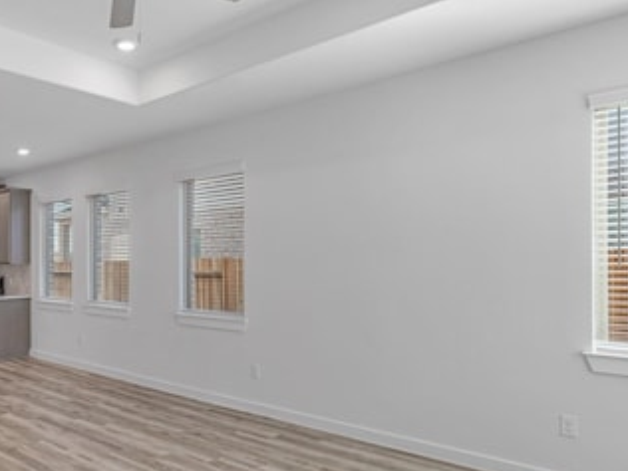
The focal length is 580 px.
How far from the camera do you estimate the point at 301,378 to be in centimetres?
476

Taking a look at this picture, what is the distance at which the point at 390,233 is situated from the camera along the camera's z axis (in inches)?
172

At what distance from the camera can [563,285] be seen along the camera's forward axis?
3.74 metres

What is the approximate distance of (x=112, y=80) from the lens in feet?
14.6

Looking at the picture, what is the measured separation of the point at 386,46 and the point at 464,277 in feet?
5.12

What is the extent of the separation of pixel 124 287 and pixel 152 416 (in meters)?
2.05

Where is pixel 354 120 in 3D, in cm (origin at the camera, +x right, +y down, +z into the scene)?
(26, -87, 457)

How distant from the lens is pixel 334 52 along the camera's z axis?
12.4 feet

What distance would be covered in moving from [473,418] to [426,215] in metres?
1.35

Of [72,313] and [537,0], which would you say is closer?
[537,0]

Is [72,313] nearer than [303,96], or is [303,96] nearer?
[303,96]

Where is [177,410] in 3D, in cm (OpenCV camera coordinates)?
(-123, 157, 500)

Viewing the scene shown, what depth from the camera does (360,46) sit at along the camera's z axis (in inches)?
147

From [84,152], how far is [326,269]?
3.55m

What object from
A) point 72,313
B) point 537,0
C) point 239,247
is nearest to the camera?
point 537,0

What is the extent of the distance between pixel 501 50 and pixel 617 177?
1020mm

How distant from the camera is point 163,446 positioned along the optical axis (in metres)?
3.98

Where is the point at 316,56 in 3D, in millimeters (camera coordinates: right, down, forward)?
(-14, -1151, 3832)

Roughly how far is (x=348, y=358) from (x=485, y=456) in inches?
43.2

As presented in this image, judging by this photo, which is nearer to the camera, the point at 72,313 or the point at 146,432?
the point at 146,432

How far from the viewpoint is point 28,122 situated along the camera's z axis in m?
4.95

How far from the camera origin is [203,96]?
4.51m

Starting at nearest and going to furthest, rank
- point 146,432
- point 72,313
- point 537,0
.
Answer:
point 537,0
point 146,432
point 72,313
